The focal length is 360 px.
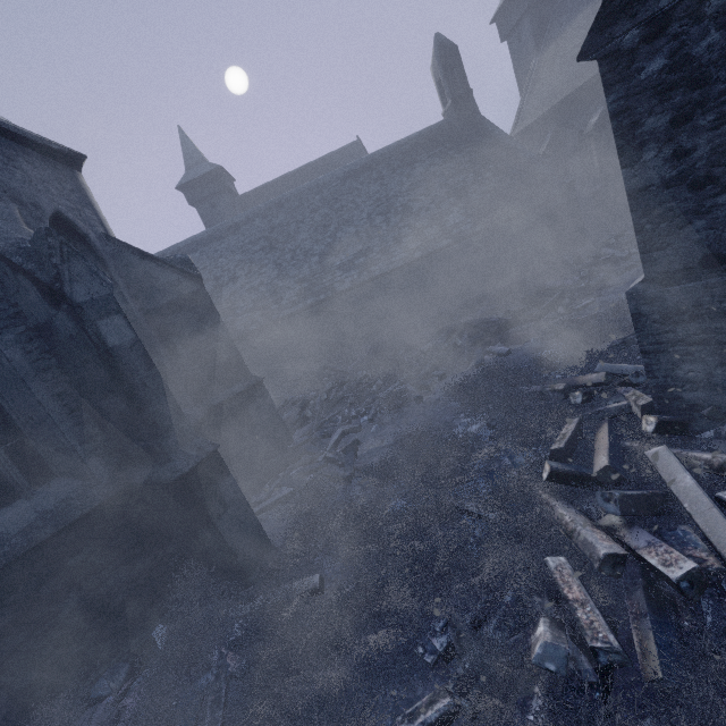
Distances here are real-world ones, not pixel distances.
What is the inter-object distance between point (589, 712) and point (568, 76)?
26.8 meters

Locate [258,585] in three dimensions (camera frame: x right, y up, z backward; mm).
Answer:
(-1488, -3161, -5148)

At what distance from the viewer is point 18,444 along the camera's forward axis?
15.9ft

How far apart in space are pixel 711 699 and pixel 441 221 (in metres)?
17.7

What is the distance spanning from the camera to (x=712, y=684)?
2561 mm

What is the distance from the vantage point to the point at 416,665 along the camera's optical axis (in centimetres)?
353

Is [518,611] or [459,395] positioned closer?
[518,611]

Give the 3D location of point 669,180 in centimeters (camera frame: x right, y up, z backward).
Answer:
(306, 181, -362)

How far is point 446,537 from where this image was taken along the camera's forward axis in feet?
15.2

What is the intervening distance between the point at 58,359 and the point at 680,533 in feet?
23.9

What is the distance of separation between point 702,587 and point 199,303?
27.7ft

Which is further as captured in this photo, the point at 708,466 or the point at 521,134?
the point at 521,134

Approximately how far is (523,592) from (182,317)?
7.44m

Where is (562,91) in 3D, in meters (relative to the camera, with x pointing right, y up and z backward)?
(11.06, 15.10, -20.17)

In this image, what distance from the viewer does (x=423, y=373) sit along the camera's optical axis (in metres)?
10.1

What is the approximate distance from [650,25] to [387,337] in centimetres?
1238

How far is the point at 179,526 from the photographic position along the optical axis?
514 centimetres

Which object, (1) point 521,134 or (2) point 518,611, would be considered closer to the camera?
(2) point 518,611

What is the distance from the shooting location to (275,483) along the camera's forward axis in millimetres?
7961

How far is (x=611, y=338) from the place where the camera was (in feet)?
25.0

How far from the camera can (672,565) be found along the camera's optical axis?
3.00 m

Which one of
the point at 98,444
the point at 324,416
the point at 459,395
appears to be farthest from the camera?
the point at 324,416

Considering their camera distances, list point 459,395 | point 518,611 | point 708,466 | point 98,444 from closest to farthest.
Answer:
point 518,611, point 708,466, point 98,444, point 459,395
